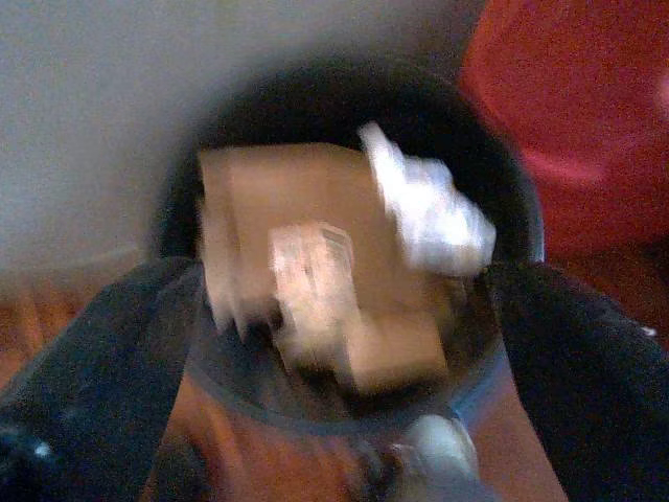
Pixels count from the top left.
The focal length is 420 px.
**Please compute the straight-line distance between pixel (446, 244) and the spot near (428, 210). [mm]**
31

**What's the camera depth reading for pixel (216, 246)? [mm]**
391

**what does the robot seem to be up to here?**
it looks like it's putting trash into a bin or taking some out.

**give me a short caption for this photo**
blurry view down into a trash bin

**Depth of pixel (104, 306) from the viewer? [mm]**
71

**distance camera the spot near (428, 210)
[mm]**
339

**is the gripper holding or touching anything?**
it doesn't clearly seem to be holding anything, though the photo is too blurry to be sure.

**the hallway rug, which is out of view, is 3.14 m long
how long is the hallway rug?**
the hallway rug is 3.14 m long.

